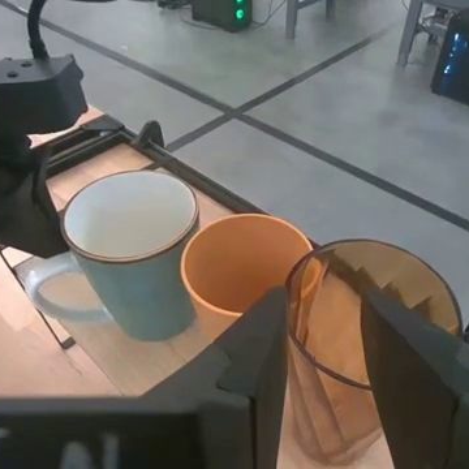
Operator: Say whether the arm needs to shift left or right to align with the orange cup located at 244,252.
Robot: Left
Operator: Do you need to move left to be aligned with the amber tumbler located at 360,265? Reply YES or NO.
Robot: NO
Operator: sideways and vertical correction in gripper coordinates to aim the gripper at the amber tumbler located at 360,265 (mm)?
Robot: Right 28 mm; down 47 mm
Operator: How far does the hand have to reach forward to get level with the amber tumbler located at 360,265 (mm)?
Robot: 125 mm
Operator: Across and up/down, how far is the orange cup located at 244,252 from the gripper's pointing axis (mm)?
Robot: Left 46 mm; down 65 mm
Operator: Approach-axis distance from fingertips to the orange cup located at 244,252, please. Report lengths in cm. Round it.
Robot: 18 cm
